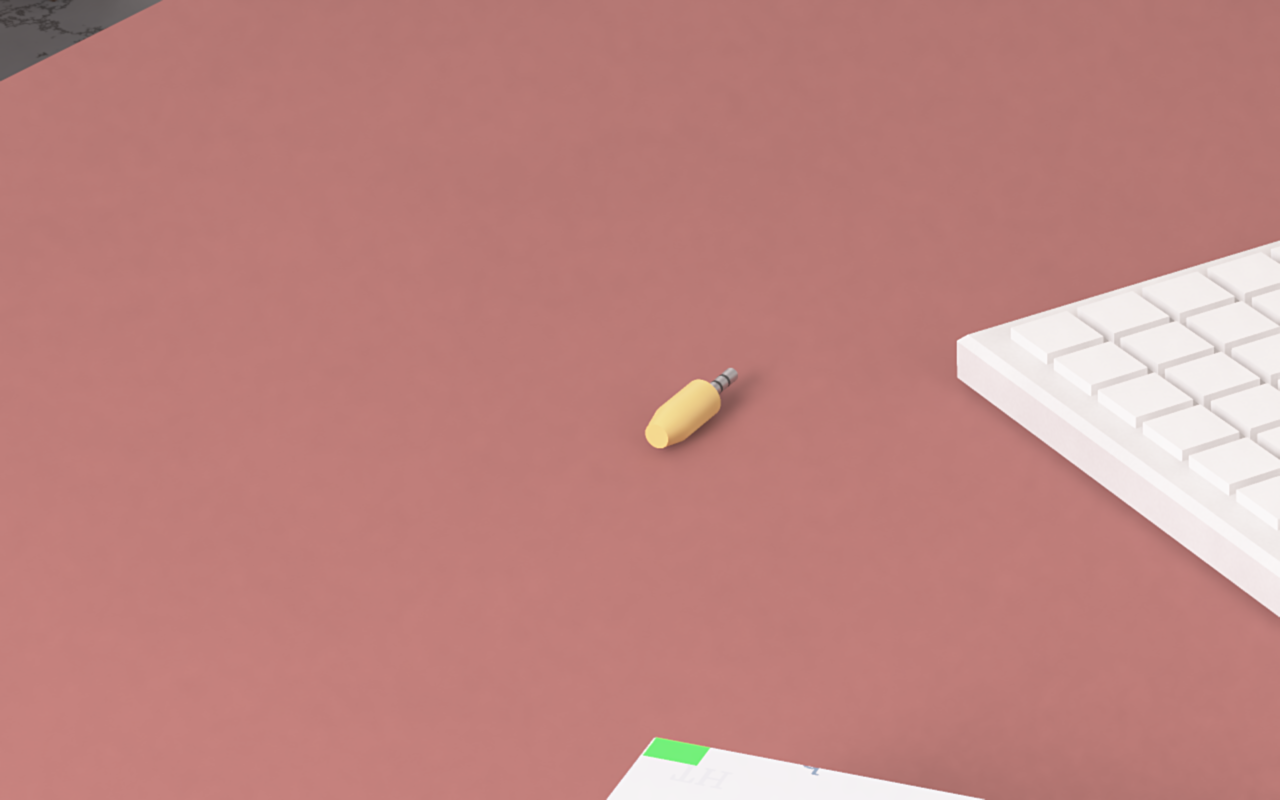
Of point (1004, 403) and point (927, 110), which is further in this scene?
point (927, 110)

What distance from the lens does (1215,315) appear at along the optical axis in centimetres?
120.4

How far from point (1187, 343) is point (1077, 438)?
0.043 metres

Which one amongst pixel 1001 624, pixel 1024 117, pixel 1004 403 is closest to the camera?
pixel 1001 624

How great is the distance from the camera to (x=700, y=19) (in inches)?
55.66

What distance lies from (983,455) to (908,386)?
39mm

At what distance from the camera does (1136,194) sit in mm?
1303

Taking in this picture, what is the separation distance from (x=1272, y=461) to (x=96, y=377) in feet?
0.974

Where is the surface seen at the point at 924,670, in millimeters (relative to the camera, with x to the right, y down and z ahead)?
(63, 60, 1099)

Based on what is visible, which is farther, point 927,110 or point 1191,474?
point 927,110

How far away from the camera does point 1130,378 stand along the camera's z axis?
1.181m

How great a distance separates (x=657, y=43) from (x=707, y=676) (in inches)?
13.41

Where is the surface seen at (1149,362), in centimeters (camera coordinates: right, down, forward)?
(12.1, -0.9, 118.7)

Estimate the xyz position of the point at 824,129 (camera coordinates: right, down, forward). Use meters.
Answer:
(0.050, -0.073, 1.346)

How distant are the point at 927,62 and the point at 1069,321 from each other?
0.193 m

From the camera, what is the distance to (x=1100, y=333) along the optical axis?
1.204 meters

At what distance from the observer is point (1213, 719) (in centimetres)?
107.6

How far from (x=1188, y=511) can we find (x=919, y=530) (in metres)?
0.064

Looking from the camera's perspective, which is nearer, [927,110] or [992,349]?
[992,349]

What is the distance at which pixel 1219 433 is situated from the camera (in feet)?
3.781

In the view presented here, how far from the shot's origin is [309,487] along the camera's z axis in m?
1.184

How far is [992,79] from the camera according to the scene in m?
1.370

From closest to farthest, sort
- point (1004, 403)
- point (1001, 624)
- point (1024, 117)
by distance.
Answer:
point (1001, 624), point (1004, 403), point (1024, 117)
